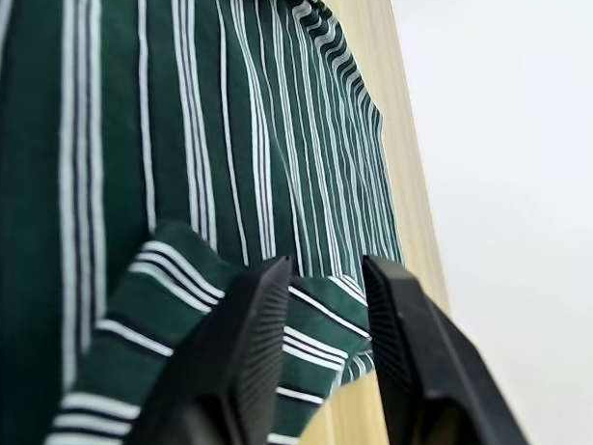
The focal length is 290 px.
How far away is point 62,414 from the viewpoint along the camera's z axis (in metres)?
0.088

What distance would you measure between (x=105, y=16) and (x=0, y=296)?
0.116m

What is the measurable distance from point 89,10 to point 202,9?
0.064 m

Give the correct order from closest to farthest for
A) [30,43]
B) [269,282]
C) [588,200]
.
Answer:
[269,282], [30,43], [588,200]

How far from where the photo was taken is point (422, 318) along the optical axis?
2.49 inches

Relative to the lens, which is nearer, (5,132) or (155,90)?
(5,132)

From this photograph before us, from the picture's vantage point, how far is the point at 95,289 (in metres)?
0.105

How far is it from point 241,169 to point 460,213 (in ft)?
1.976

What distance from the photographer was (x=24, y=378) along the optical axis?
8.4 centimetres

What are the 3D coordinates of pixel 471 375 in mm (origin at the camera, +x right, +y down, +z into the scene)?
(33, 29, 54)

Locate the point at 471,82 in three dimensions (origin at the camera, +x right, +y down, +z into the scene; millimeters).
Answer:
(376, -301, 651)

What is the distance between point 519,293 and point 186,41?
0.678 metres

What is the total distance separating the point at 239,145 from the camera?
0.172 metres

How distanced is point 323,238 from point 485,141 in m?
0.575

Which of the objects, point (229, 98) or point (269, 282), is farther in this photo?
point (229, 98)

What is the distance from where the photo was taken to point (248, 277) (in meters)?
0.078

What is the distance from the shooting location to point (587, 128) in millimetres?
543

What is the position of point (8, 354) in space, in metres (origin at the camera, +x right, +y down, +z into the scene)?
(-0.085, 0.039, 0.083)

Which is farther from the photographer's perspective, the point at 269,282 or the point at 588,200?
the point at 588,200

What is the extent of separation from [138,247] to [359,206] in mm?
243

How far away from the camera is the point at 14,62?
101 mm

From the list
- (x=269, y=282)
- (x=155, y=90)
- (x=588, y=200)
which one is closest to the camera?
(x=269, y=282)

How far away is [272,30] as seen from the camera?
0.243m
